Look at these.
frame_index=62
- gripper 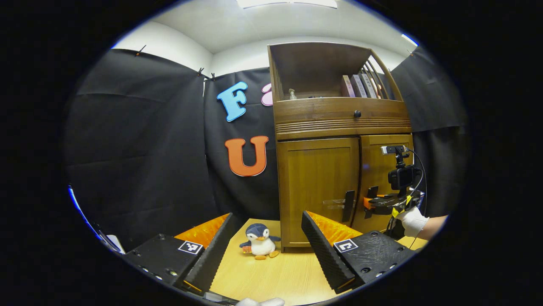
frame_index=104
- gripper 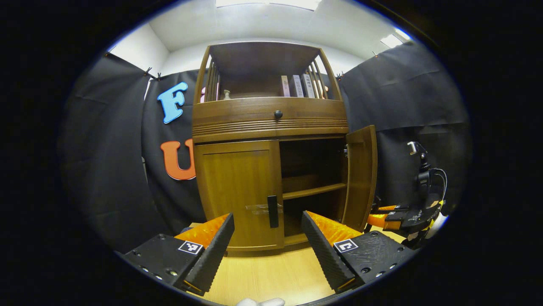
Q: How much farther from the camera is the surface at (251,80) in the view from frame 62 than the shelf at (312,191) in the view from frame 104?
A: 43.9 cm
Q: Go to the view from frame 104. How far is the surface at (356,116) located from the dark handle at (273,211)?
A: about 118.5 cm
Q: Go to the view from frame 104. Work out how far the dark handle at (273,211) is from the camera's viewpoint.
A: about 39.3 cm
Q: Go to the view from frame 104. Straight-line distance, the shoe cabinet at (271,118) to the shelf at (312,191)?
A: about 30.9 cm
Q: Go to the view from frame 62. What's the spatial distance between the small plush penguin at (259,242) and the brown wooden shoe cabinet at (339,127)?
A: about 57.8 cm
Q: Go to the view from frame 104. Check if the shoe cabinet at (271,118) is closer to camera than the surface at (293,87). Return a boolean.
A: true
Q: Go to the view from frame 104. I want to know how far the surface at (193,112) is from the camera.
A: about 36.7 cm
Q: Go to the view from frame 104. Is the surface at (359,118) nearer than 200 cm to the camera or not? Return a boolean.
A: true
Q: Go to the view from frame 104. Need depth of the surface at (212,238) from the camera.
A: about 8.6 cm
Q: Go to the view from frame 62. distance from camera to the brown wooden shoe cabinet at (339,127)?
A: about 37.8 cm
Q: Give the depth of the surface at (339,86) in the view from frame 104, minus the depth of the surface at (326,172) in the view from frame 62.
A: 71.4 cm
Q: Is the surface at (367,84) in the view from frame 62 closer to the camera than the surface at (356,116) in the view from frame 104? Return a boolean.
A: true
